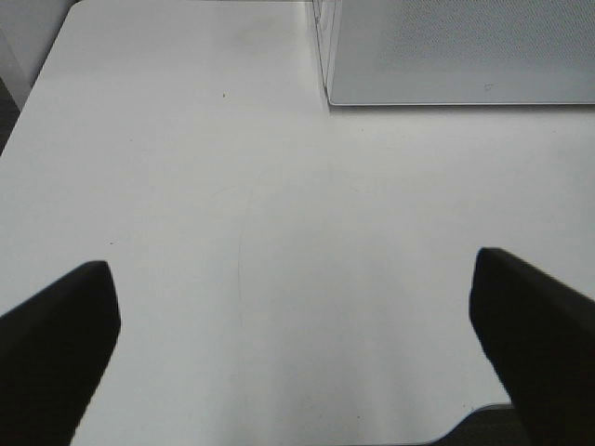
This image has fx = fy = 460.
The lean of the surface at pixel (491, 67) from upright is 0°.
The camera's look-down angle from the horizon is 54°.
